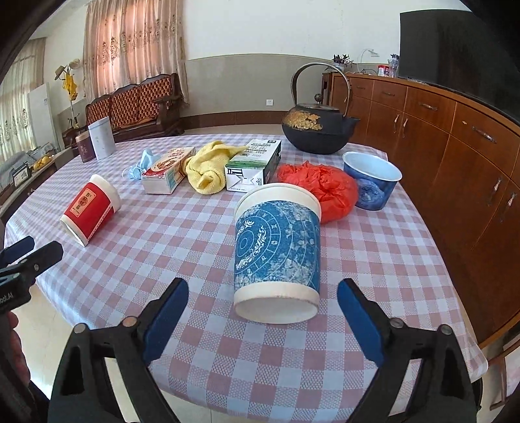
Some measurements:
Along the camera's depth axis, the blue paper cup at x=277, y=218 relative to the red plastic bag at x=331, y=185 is closer.
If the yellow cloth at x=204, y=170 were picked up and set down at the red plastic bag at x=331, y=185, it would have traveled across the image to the right.
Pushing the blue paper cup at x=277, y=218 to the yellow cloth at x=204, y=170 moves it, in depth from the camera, farther
